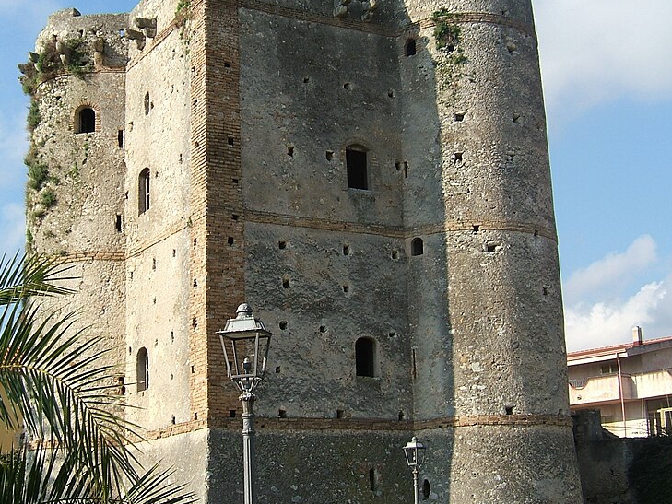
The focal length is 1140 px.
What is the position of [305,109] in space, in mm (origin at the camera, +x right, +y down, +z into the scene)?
(-649, -3037, 24356)

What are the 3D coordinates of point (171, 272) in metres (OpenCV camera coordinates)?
(-3.45, 0.43, 23.90)

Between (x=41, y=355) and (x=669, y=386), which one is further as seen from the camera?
(x=669, y=386)

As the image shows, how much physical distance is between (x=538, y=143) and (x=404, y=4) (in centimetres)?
438

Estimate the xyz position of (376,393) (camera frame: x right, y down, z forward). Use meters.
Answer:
(0.85, 2.97, 23.82)

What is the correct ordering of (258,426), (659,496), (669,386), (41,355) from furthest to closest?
1. (669,386)
2. (659,496)
3. (258,426)
4. (41,355)

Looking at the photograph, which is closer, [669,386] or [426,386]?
[426,386]

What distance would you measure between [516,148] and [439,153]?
5.50 feet

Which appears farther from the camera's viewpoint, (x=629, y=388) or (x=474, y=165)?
(x=629, y=388)

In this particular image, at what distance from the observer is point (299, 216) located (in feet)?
77.5

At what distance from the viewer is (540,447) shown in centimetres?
2343

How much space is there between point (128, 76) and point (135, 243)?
4595 mm

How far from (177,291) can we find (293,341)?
2.70 meters

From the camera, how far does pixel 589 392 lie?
1731 inches

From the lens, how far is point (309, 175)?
24.0 m

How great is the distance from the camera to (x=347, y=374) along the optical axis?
23.5 meters

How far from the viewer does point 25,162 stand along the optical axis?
28.6 m

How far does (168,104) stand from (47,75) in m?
5.41

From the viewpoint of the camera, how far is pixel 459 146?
80.9 ft

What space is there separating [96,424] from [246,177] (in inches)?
634

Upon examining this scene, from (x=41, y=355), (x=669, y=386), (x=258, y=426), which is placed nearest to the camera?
(x=41, y=355)

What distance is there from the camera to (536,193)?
2496 centimetres

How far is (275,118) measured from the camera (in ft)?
78.2
